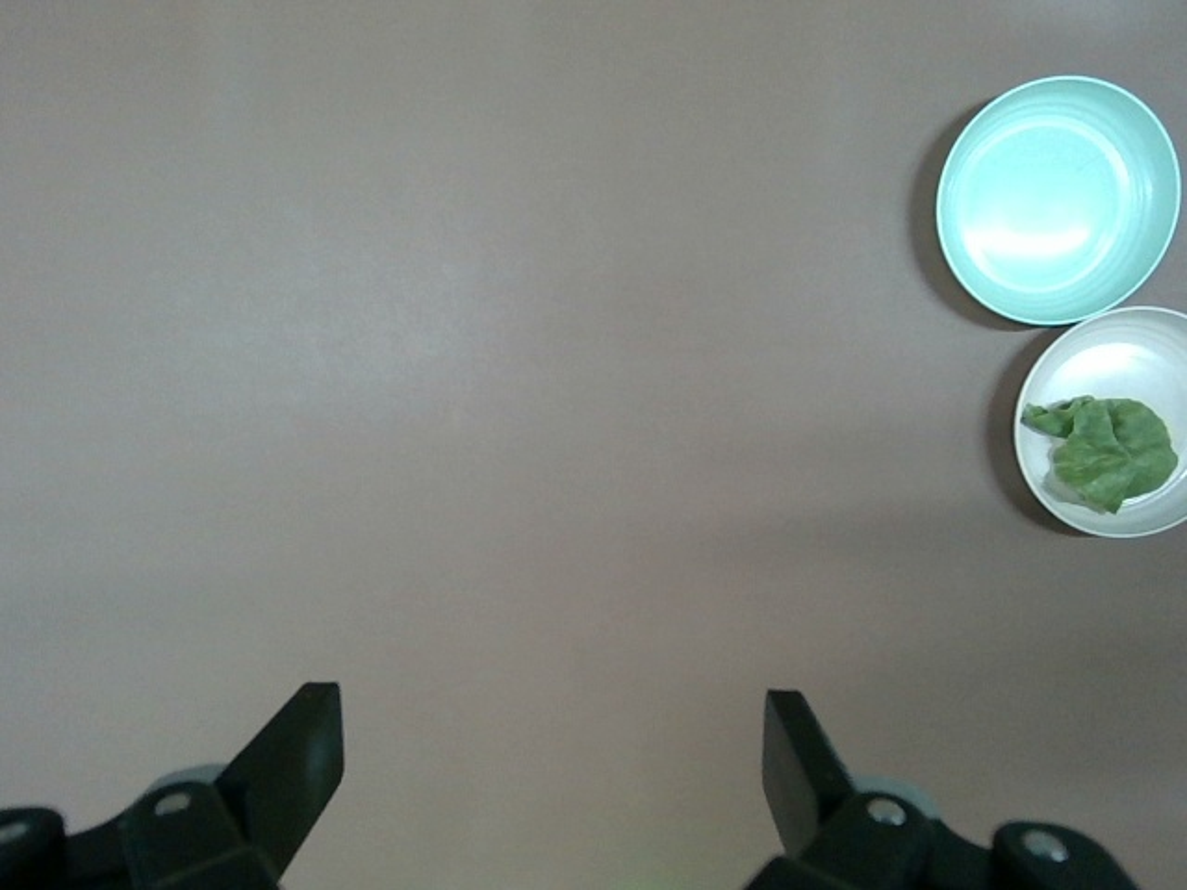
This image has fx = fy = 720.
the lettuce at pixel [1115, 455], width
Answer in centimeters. Somewhere near 9.7 cm.
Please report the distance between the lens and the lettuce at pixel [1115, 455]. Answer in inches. Depth: 24.0 in.
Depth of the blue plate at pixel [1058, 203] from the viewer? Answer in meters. The depth is 0.607 m.
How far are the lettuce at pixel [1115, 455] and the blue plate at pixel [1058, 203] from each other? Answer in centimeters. Best guess: 22.1 cm.
